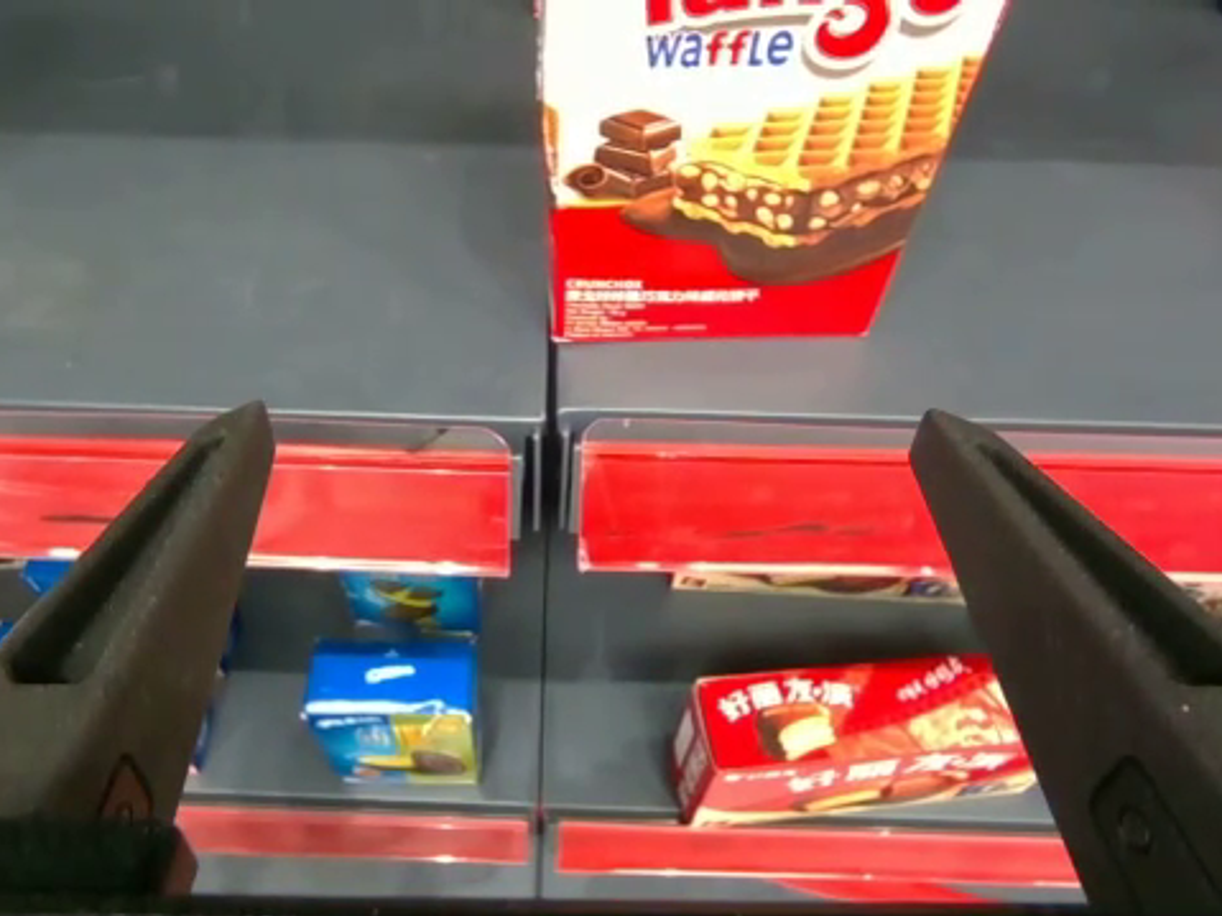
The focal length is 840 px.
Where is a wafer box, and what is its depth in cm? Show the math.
Location: (751, 116)
Edge pixels: (549, 170), (937, 170)
Apparent span = 937 - 549 = 388 px
True span ~ 9.6 cm
Depth = focal length * true span / apparent span = 840 * 9.6 / 388 = 20.8 cm
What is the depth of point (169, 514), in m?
0.095
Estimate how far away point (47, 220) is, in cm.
28.9
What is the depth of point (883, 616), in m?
0.637
